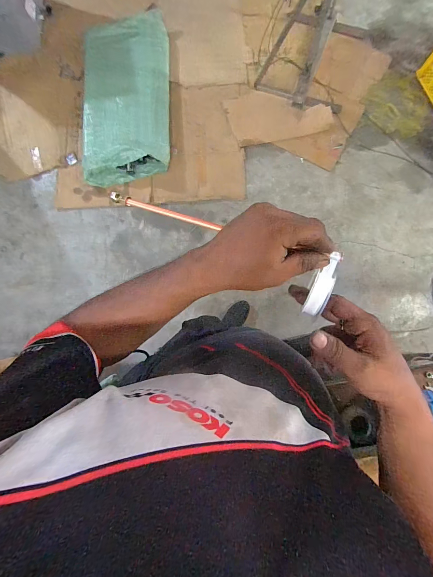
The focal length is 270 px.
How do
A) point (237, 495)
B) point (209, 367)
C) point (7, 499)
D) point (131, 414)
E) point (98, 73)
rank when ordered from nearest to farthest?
point (7, 499) → point (131, 414) → point (237, 495) → point (209, 367) → point (98, 73)

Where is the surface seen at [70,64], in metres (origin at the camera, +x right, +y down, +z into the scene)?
(-0.824, -1.268, 1.475)

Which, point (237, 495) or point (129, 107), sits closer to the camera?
point (237, 495)

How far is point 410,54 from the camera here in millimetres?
1349

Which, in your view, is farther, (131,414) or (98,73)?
(98,73)

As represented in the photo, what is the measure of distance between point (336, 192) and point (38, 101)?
169.8cm

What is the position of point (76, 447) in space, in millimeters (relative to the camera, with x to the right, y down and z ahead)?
(-83, 94, 171)

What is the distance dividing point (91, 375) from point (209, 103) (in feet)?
5.144

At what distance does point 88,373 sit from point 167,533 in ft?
0.539

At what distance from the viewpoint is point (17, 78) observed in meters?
1.464

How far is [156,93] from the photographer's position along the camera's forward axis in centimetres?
139.6

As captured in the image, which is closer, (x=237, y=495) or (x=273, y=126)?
(x=237, y=495)

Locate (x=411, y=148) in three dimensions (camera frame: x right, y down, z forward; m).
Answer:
(1.012, -0.728, 1.354)

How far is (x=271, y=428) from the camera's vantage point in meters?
0.231

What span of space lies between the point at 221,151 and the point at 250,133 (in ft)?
0.606

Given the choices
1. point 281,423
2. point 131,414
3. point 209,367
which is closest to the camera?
point 131,414

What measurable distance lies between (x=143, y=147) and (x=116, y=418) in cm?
143.8

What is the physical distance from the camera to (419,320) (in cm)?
126.9

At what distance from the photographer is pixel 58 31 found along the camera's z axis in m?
1.478

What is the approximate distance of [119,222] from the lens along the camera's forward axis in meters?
1.428

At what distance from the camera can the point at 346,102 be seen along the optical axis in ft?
4.605

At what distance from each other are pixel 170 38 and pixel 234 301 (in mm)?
1463

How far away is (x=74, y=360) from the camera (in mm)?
299
